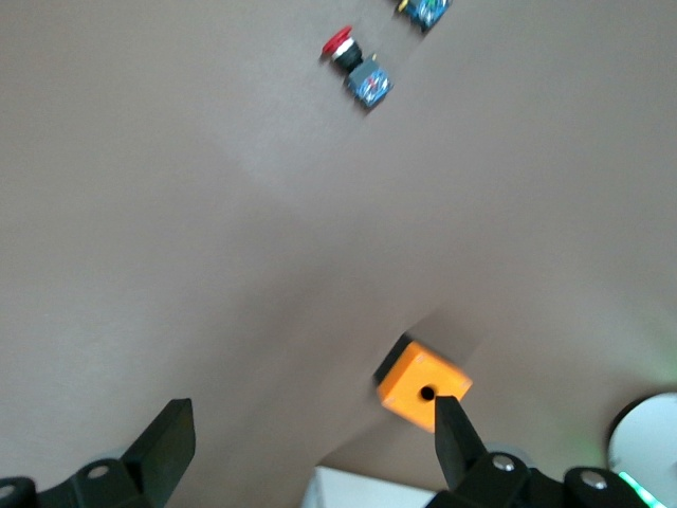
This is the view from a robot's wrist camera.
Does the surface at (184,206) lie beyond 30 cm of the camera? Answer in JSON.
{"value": true}

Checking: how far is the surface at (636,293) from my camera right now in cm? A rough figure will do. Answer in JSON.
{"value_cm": 55}

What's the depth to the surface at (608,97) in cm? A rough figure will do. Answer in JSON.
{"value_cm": 49}

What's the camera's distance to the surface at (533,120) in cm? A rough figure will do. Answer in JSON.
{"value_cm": 48}

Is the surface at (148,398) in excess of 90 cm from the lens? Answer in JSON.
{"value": false}

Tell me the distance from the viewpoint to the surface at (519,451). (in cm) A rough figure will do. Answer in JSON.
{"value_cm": 57}

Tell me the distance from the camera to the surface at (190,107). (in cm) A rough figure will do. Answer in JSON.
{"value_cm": 43}

